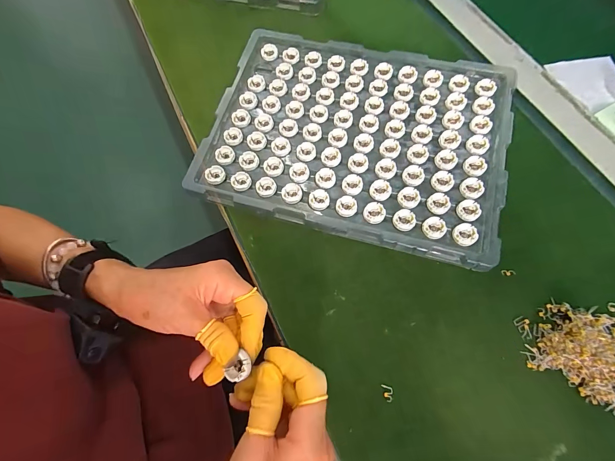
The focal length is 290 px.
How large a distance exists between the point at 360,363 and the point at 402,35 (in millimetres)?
466

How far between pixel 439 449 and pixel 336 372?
4.13 inches

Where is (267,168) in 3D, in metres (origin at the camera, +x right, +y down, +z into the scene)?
(-0.047, -0.073, 0.342)

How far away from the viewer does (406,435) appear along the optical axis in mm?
256

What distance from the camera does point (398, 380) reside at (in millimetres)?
273

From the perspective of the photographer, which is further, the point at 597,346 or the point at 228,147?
the point at 228,147

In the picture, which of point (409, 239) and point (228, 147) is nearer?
point (409, 239)

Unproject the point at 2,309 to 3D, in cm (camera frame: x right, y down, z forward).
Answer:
(-22.4, 5.8, 21.4)

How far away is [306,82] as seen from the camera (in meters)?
0.380

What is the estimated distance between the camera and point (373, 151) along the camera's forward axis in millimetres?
344

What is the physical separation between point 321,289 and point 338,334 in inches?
1.90

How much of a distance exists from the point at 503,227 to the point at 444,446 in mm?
215

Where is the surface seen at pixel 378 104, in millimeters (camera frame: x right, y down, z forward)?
(88, -157, 361)

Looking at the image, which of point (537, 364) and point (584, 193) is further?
point (584, 193)

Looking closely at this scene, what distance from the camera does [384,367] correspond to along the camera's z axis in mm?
277

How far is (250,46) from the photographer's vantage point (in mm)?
394

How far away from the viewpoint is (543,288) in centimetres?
28.7

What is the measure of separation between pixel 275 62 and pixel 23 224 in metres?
0.344

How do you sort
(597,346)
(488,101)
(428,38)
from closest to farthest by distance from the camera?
(597,346)
(488,101)
(428,38)

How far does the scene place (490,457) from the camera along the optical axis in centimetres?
24.7

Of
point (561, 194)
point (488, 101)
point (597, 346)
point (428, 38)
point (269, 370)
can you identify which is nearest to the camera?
point (269, 370)

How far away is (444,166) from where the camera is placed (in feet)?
1.081

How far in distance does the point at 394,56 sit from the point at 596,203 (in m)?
0.286
